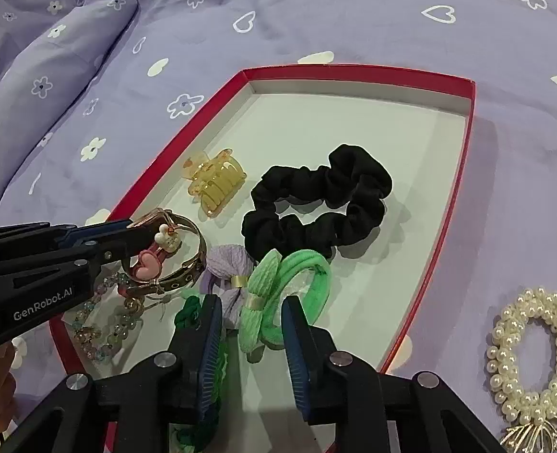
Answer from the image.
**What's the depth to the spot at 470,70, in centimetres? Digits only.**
17.2

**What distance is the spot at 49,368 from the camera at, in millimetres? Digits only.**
160

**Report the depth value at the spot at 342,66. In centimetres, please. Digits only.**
20.1

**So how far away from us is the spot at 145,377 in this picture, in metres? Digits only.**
0.065

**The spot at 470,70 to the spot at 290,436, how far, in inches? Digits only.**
10.5

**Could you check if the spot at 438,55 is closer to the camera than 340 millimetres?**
yes

